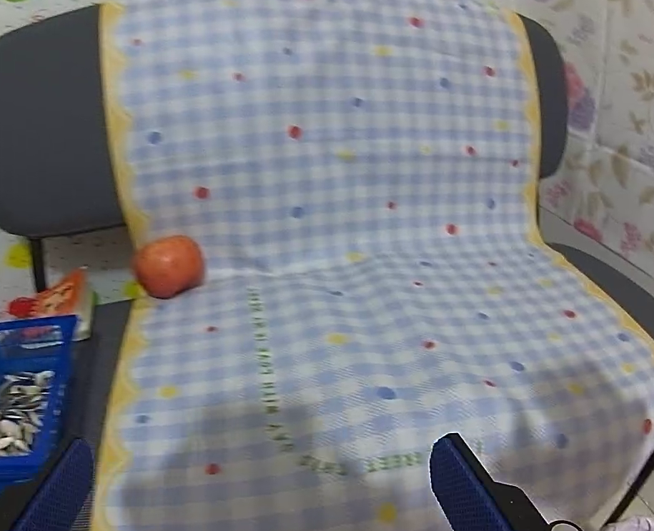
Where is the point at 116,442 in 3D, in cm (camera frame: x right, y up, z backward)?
(-15.9, -13.4, -29.0)

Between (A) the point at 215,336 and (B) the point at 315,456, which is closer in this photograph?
(B) the point at 315,456

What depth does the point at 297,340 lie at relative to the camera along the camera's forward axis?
0.395 m

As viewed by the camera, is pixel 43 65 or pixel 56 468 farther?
pixel 43 65

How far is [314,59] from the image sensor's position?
47.7 centimetres

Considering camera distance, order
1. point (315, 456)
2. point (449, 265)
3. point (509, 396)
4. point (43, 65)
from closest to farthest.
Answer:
1. point (315, 456)
2. point (509, 396)
3. point (43, 65)
4. point (449, 265)

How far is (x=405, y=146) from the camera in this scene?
0.546 meters

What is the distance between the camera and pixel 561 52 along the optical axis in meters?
0.719

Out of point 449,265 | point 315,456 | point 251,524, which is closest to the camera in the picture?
point 251,524

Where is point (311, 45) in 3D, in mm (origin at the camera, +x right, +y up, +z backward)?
(-9, 259, -474)

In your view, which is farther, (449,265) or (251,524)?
(449,265)

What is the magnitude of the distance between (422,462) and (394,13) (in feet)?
1.694

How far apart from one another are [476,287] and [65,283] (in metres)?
0.486

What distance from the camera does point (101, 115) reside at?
42.6cm

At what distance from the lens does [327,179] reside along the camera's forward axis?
530mm

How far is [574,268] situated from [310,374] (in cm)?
42.1

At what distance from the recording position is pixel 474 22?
0.539 m

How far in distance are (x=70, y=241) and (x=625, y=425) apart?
73.0 centimetres

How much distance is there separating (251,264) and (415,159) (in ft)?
0.822

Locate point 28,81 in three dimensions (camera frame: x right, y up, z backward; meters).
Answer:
(-0.326, 0.226, -0.389)

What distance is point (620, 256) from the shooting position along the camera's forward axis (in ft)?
2.367

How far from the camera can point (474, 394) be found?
329 millimetres

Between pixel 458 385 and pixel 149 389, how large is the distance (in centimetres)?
25.9
